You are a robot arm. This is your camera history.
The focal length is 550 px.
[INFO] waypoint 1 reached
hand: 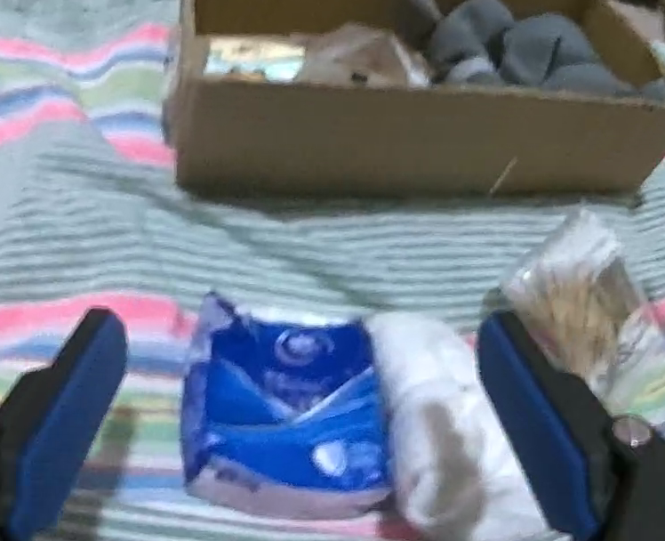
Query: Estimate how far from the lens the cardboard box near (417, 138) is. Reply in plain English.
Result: About 20.4 centimeters.
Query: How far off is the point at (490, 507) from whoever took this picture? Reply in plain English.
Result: 13.5 centimeters from the camera.
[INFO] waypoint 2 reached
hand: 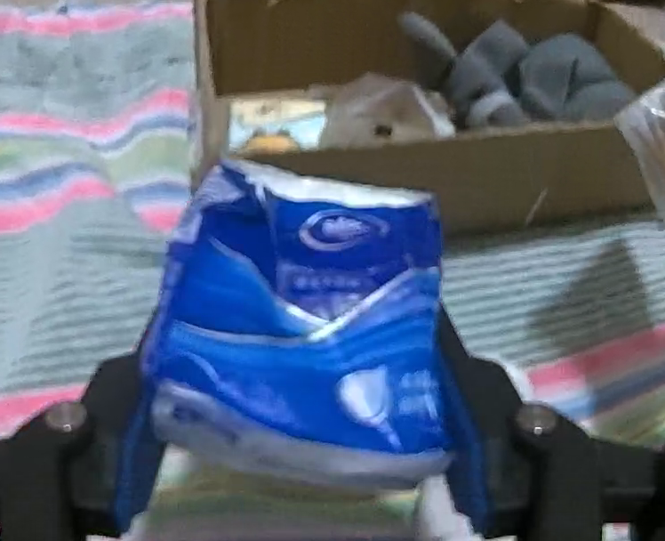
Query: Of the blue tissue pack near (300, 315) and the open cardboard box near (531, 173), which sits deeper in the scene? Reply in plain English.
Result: The open cardboard box lies farther out.
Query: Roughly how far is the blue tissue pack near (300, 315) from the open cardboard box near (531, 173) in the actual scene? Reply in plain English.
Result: About 15.3 centimeters apart.
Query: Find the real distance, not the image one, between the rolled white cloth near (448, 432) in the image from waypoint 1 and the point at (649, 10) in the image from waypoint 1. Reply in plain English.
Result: It's about 71.4 centimeters.
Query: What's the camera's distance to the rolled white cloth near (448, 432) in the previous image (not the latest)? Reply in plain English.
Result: Around 14.4 centimeters.
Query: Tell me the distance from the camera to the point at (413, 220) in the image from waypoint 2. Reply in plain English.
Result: Estimated at 12.2 centimeters.
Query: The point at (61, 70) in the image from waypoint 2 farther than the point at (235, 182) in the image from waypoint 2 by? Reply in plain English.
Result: About 17.5 centimeters further away.
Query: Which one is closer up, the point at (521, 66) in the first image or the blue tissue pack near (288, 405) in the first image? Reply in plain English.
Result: The blue tissue pack near (288, 405) in the first image.
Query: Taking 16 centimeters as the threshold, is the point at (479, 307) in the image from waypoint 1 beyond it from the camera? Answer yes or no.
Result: Yes
